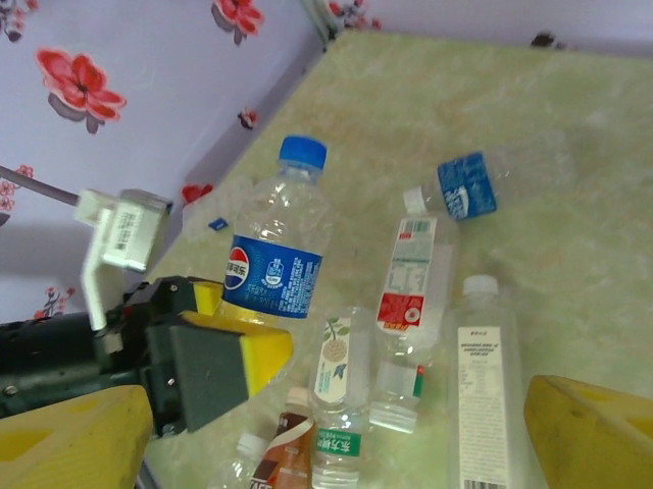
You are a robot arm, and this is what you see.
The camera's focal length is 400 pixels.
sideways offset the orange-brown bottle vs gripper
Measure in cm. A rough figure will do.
Something like 4cm to the left.
